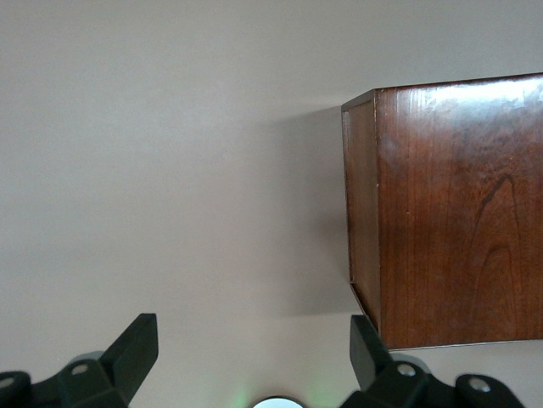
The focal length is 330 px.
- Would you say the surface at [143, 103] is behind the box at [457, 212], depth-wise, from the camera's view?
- Yes.
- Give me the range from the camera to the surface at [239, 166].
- Roughly 61.2 centimeters.
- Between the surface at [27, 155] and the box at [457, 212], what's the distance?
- Roughly 73.3 centimeters.
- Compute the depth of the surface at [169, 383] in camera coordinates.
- Roughly 71.2 centimeters.
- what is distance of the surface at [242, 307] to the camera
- Roughly 67.1 centimeters.
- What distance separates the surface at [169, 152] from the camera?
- Roughly 61.0 centimeters.
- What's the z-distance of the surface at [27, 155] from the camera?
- Roughly 61.5 centimeters.
